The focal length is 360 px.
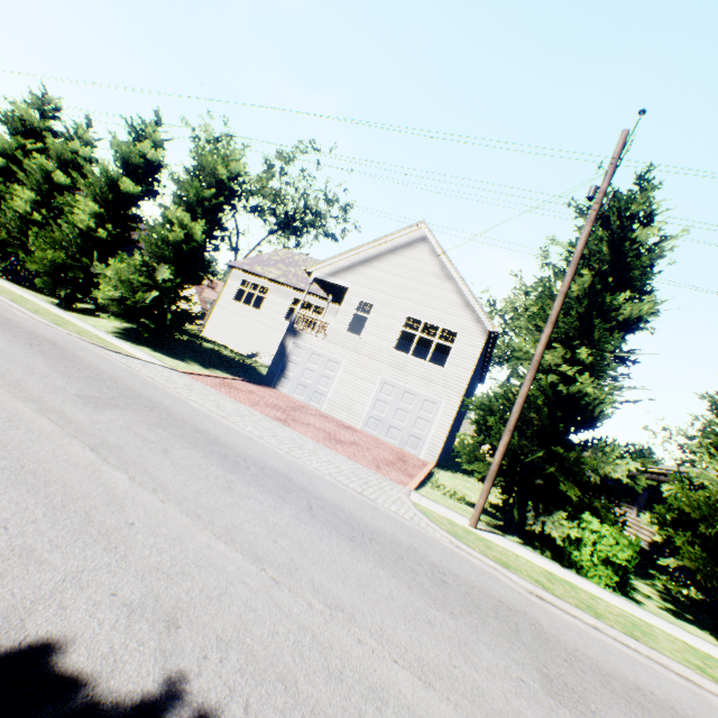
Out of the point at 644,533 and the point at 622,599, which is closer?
the point at 622,599

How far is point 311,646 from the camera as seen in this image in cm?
290

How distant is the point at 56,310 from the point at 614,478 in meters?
22.0

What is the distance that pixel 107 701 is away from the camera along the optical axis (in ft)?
6.24

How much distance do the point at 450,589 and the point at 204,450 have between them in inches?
180

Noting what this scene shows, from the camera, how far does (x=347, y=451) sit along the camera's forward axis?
12609mm

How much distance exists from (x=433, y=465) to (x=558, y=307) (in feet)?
29.2

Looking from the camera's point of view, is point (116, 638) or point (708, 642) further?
point (708, 642)

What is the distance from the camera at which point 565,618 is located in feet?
19.9

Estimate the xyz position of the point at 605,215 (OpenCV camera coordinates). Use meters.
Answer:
(8.16, -4.74, 11.89)

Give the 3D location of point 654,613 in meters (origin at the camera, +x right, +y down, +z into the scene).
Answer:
(7.11, 6.11, 8.63)

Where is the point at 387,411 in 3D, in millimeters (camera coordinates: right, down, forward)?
(1414, 2579, 17750)

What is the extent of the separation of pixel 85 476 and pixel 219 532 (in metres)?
1.58

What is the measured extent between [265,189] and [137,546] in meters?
36.7

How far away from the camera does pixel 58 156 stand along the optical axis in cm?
2100

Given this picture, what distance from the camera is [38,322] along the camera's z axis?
464 inches

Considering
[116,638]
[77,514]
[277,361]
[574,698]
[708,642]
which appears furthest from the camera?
[277,361]

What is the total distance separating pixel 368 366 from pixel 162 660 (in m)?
16.4

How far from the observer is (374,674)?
290cm

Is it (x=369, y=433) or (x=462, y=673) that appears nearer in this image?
(x=462, y=673)

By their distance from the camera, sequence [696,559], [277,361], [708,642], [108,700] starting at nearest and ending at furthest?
[108,700]
[708,642]
[696,559]
[277,361]

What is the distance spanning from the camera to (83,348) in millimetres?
10672

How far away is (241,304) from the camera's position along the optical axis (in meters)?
27.8
